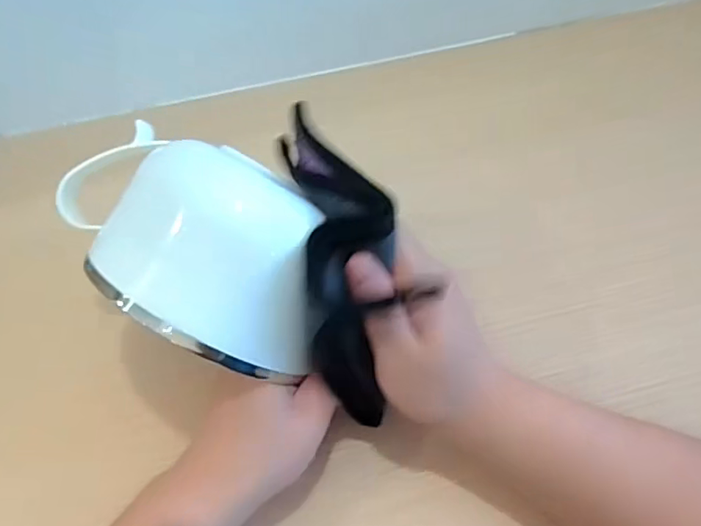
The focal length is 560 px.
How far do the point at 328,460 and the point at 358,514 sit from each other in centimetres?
3.9

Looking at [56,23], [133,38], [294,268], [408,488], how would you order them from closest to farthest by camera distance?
1. [294,268]
2. [408,488]
3. [56,23]
4. [133,38]

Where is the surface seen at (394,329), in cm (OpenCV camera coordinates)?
(2.4, 3.6, 30.0)

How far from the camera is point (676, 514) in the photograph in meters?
0.309

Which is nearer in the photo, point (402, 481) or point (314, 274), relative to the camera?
point (314, 274)

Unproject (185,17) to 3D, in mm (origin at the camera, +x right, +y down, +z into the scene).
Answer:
(-234, -349, 796)

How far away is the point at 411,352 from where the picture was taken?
29.9cm

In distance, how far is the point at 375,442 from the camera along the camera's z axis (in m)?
0.388

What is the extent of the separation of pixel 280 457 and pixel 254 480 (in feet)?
0.061

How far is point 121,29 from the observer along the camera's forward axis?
748 millimetres

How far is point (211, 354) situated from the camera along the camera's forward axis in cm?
29.2

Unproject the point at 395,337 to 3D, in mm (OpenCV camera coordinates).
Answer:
(24, 40, 300)

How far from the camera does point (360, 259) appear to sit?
29.7cm

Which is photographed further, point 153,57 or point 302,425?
point 153,57

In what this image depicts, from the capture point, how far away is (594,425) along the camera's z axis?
32.0 centimetres

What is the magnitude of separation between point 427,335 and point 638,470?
145mm

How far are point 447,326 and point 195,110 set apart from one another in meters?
0.411

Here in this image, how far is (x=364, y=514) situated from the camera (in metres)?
0.368

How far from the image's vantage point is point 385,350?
304 mm

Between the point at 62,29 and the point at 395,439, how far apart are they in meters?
0.638

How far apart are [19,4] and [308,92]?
0.342 m

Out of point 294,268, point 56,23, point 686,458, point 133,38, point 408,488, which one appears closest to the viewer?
point 294,268

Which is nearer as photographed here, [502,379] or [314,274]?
[314,274]
